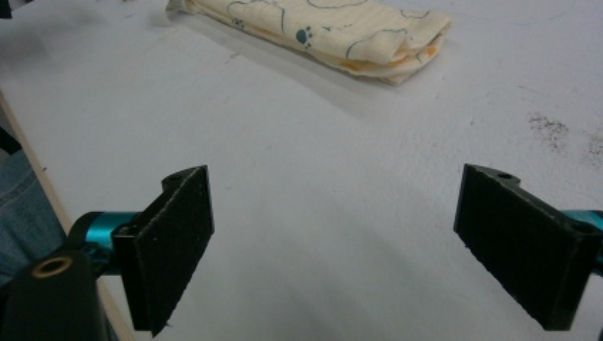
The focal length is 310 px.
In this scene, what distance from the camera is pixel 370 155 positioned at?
171 millimetres

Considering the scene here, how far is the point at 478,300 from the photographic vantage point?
0.118 meters

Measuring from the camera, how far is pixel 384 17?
217 mm

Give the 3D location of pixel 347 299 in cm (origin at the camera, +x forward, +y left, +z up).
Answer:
(12.7, -1.9, -5.3)

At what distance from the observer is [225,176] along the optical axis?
0.587 ft

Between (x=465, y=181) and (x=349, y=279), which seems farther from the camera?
(x=349, y=279)

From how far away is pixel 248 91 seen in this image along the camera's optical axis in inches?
8.88

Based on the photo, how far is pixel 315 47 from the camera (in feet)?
0.698

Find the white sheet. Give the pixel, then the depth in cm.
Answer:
(548, 127), 16.2 cm

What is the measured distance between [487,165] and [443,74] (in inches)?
3.01

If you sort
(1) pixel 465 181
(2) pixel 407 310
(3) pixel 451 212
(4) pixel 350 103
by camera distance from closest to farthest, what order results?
(1) pixel 465 181 < (2) pixel 407 310 < (3) pixel 451 212 < (4) pixel 350 103

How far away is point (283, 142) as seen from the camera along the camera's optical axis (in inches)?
7.40

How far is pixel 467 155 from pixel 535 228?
9.8 centimetres

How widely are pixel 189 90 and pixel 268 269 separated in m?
0.163

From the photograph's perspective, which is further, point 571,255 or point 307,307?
point 307,307

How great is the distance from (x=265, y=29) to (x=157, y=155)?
13.0cm

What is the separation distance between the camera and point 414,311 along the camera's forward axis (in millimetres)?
120

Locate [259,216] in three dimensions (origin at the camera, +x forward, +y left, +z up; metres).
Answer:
(0.158, 0.021, -0.024)
